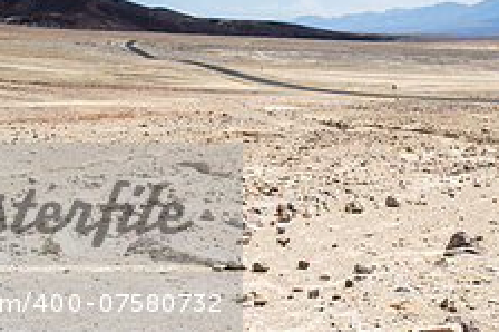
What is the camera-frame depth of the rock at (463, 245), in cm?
843.8
